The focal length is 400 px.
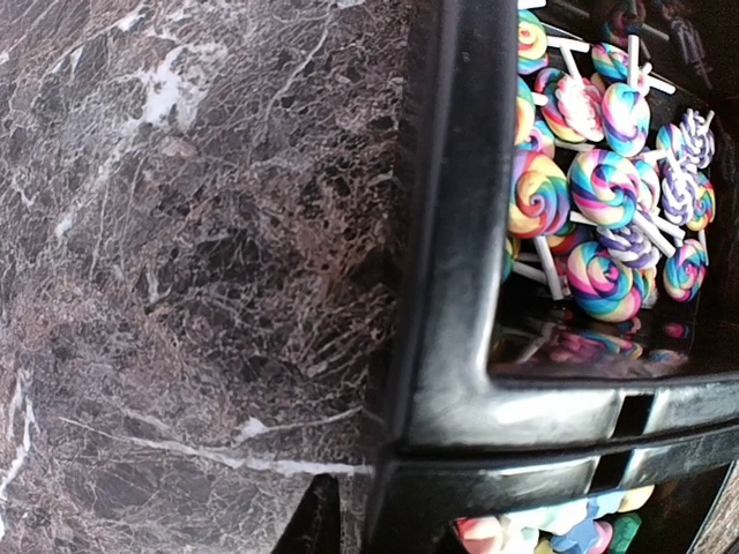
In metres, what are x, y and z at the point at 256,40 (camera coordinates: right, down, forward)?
(-0.032, -0.074, 0.106)

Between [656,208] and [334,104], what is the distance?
10.7 centimetres

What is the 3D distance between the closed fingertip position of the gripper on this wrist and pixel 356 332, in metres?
0.047

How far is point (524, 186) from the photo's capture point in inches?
3.76

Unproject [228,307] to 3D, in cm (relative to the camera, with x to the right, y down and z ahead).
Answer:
(-4.0, 0.9, 11.5)

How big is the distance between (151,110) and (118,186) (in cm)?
2.6

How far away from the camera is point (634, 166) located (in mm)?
96

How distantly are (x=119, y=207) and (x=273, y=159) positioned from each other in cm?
5.2

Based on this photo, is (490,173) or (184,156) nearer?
(490,173)

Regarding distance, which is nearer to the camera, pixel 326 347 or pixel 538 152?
pixel 538 152

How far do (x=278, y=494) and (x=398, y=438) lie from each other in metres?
0.095

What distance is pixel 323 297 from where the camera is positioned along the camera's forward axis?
118mm

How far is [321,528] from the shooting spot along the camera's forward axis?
0.212 ft

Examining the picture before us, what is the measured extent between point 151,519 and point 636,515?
0.205m

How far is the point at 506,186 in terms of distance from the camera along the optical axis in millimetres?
52

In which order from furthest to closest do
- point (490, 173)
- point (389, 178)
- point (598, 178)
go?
point (389, 178) > point (598, 178) > point (490, 173)

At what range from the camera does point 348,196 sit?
115mm

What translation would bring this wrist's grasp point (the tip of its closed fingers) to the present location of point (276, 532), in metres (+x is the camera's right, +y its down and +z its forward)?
(-0.034, 0.042, 0.034)

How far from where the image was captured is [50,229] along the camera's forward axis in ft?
0.346

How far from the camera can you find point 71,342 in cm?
11.1

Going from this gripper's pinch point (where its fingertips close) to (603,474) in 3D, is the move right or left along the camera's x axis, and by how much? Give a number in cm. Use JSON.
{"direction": "right", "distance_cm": 4.3}

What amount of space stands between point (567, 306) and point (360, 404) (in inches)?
2.79

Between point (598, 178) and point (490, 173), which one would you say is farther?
point (598, 178)

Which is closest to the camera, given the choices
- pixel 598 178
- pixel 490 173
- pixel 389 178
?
pixel 490 173

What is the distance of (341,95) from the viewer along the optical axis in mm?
111

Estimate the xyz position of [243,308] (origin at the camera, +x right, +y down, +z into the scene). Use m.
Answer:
(-0.035, 0.009, 0.116)

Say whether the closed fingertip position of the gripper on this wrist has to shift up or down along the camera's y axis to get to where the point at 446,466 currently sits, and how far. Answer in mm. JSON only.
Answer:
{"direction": "up", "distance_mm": 26}
